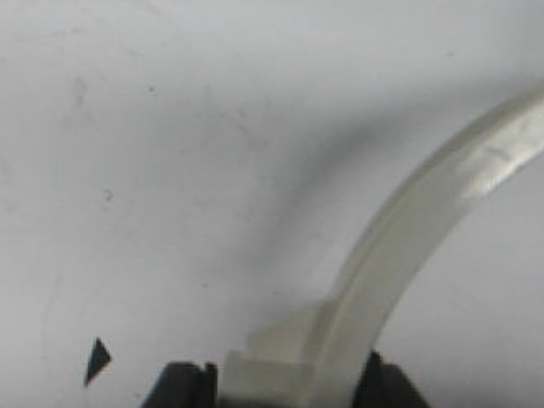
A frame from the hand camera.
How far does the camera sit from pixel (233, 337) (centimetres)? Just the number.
17.5
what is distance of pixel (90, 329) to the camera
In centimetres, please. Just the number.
17.4
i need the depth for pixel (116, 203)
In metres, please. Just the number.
0.173
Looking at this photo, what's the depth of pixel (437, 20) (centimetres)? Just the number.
17.5
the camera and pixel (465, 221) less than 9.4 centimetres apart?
No.
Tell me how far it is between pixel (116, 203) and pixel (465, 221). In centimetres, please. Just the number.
7.5
